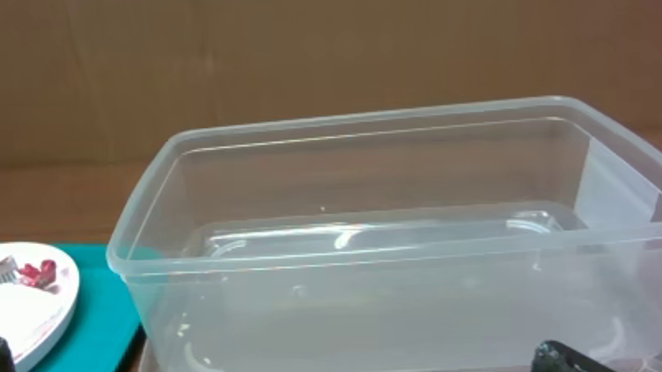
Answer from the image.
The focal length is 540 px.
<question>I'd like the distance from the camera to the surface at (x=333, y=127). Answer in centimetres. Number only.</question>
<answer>42</answer>
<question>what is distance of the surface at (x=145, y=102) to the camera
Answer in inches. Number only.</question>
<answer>24</answer>
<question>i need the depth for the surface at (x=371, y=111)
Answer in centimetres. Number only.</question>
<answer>61</answer>
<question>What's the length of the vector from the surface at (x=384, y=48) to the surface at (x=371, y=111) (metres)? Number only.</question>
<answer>0.07</answer>
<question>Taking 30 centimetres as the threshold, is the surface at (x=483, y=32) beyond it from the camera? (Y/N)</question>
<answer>Y.</answer>
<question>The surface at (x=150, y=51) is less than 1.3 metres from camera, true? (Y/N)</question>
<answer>Y.</answer>
